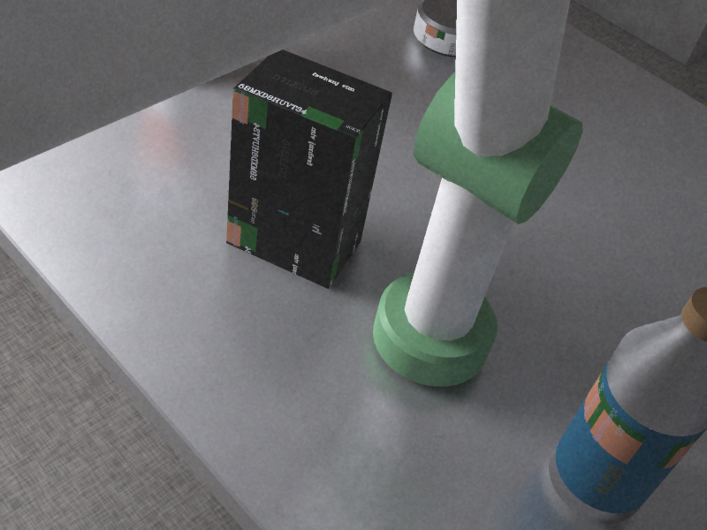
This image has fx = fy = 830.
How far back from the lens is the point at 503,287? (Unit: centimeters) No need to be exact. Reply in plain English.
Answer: Close to 70cm.
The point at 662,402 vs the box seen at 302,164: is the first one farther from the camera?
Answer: Nope
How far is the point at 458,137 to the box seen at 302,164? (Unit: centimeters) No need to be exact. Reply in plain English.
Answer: My estimate is 15cm.
